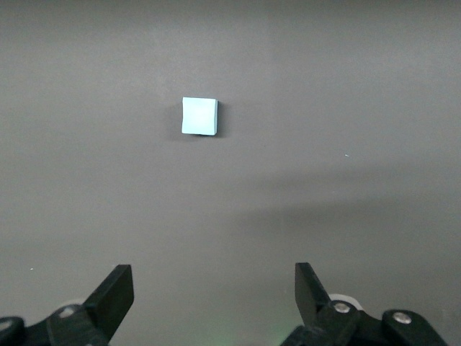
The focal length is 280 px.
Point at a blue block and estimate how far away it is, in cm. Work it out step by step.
Position in the image: (199, 111)
Edges: (198, 134), (200, 98)
Size in the image = √((200 - 198)² + (134 - 98)²) = 36 px
Real size ≈ 6.2 cm
Depth = focal length · real size / size in the image = 280 · 6.2 / 36 = 48.2 cm
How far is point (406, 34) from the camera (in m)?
0.50
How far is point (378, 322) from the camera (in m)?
0.10
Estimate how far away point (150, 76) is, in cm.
52.8
